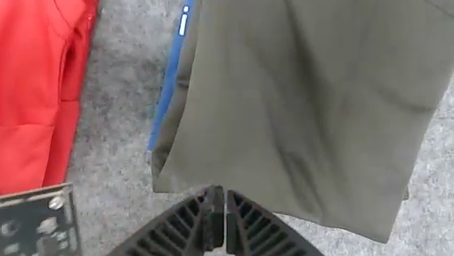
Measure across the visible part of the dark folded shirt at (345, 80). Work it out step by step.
True span ≈ 14.3 cm
Edge pixels: (186, 38), (437, 105)
Apparent span = sqrt((437 - 186)^2 + (105 - 38)^2) = 260 px
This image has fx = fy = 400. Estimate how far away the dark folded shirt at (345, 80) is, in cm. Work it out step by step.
Depth = focal length * true span / apparent span = 400 * 14.3 / 260 = 22.0 cm
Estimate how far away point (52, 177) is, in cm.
25.0
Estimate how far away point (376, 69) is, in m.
0.221
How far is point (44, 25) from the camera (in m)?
0.239
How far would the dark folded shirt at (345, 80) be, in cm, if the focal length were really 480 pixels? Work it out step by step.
Depth = focal length * true span / apparent span = 480 * 14.3 / 260 = 26.4 cm
